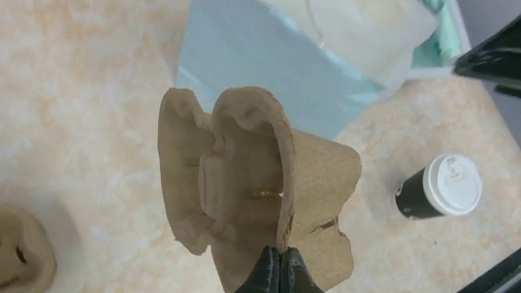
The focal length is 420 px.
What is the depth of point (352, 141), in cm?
67.8
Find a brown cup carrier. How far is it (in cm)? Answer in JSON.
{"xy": [258, 179], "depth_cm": 17.8}
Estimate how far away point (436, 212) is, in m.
0.589
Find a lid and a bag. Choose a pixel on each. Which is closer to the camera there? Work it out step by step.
Lid: pixel (453, 184), depth: about 57.3 cm
Bag: pixel (309, 34), depth: about 37.2 cm
Comparison: 37.2 < 57.3
Answer: bag
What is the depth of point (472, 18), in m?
0.855
